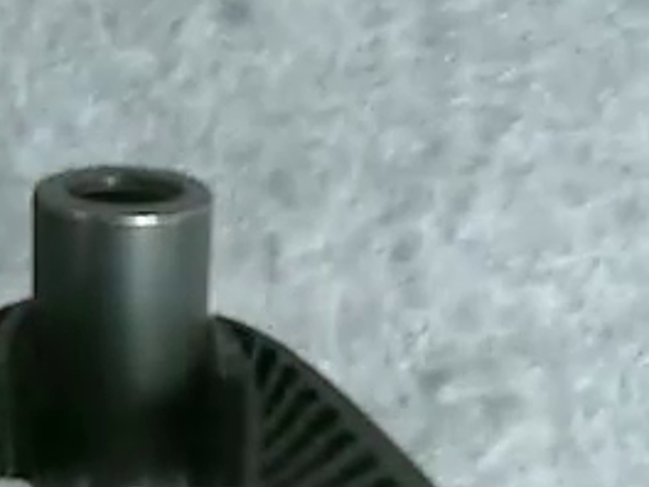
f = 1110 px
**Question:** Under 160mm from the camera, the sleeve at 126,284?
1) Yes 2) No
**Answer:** 1)

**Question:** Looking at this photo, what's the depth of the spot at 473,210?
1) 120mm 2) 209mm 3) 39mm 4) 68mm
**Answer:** 2)

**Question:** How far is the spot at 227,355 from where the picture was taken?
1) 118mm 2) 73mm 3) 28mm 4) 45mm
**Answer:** 1)

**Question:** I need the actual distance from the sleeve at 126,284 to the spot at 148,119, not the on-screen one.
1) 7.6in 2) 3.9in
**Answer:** 2)

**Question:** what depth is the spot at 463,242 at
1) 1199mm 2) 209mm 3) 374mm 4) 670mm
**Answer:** 2)

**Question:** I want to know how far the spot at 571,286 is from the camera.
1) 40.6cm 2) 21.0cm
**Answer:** 2)

